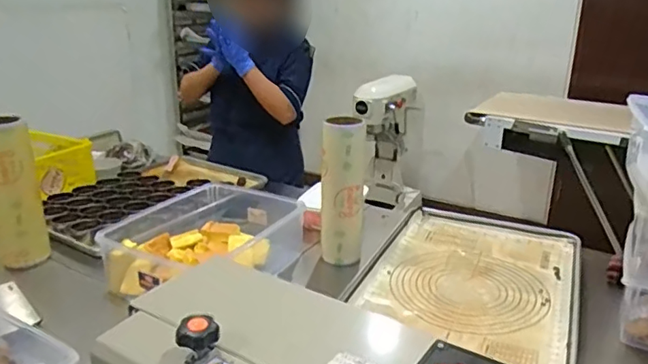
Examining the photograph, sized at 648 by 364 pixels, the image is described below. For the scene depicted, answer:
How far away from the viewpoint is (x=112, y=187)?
58.53 inches

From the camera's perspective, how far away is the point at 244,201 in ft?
4.958

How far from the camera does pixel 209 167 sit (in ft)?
5.809

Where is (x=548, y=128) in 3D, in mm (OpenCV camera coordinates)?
(868, -205, 2116)

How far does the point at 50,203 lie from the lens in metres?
1.362

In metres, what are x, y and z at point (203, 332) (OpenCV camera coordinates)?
(-0.108, 0.134, 0.492)

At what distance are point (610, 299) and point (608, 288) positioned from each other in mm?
37

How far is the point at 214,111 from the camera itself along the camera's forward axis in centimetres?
178.1

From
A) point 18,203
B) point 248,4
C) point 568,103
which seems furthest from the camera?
point 568,103

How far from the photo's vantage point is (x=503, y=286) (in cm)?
110.1

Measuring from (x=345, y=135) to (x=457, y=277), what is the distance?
1.227ft

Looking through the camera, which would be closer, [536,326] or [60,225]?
[536,326]

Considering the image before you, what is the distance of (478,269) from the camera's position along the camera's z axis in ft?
3.846

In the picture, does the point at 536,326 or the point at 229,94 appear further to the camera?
the point at 229,94

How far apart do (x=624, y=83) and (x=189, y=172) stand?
205.4 centimetres

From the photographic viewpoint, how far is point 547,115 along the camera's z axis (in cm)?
244.7

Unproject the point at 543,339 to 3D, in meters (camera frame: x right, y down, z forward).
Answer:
(0.372, 0.266, 0.933)

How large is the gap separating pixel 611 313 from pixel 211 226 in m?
0.848

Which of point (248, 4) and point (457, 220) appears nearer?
point (457, 220)

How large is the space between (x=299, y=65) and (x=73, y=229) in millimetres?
793

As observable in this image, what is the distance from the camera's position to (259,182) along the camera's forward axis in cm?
162.7

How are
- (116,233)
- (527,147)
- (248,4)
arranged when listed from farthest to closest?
1. (527,147)
2. (248,4)
3. (116,233)

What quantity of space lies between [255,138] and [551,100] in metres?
1.485
